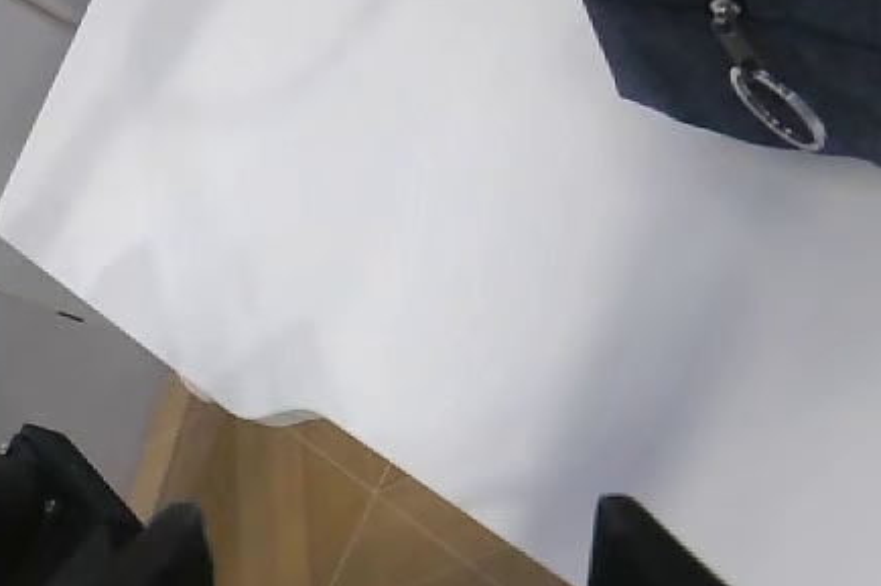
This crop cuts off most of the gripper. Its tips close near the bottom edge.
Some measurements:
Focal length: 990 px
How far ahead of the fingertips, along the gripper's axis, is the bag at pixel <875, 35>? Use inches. 4.7in
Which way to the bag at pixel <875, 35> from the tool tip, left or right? right
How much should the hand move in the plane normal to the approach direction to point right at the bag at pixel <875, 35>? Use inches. 4.1in right and 1.9in up
